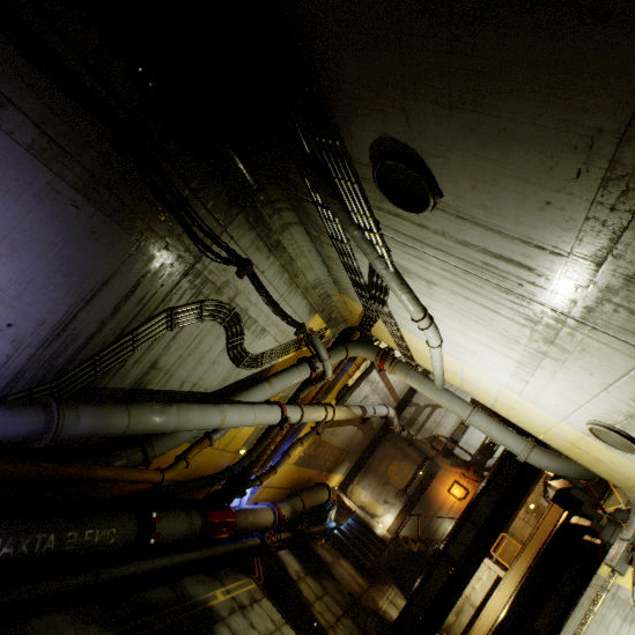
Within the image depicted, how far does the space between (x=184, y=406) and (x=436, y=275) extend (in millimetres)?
4715

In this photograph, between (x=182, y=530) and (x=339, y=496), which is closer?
(x=182, y=530)

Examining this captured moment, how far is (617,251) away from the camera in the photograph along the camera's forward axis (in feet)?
9.90

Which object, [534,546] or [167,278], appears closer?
[167,278]

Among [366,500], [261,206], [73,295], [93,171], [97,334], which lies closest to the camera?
[93,171]

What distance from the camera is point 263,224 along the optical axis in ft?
23.6

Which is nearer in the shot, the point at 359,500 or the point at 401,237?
the point at 401,237

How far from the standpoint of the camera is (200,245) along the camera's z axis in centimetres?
636

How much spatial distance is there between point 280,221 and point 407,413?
17185 millimetres

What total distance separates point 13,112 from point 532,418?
31.7 ft

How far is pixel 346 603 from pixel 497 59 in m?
14.2

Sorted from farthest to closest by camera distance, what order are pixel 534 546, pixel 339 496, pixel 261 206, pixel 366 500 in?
pixel 366 500, pixel 339 496, pixel 534 546, pixel 261 206

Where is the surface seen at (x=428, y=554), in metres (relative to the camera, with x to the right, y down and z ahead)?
(5.16, 11.01, 16.58)

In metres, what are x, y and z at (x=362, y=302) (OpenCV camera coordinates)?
(1.07, -0.33, 8.69)

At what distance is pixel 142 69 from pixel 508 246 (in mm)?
4700

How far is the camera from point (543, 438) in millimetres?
8559

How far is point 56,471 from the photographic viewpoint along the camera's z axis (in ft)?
16.5

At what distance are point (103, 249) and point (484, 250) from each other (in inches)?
195

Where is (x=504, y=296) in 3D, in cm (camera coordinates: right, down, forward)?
(238, -25, 467)

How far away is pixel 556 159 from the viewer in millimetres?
2727

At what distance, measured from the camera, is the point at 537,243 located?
3543 millimetres

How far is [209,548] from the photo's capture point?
28.1ft

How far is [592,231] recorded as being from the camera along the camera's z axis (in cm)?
302
